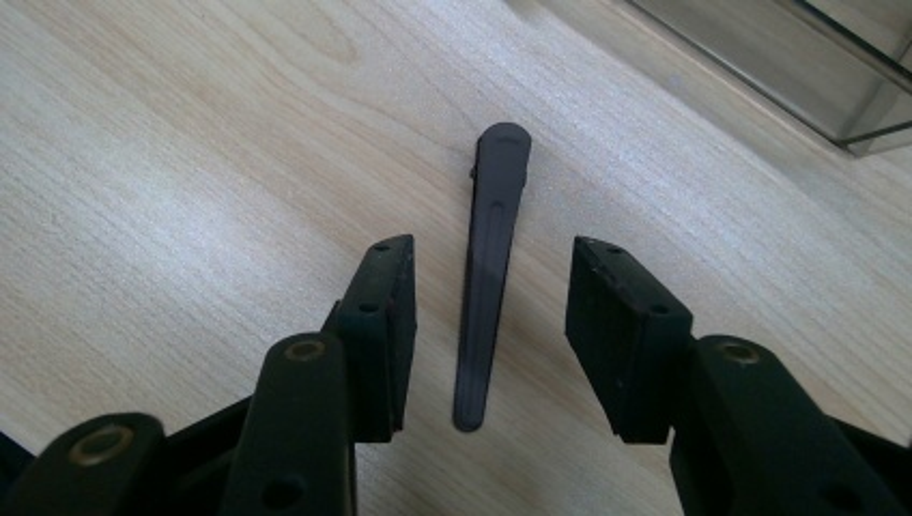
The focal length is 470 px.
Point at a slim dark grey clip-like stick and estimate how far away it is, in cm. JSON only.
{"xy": [504, 142], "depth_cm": 11.7}
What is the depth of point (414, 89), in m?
0.124
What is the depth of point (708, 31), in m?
0.122
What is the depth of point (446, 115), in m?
0.124
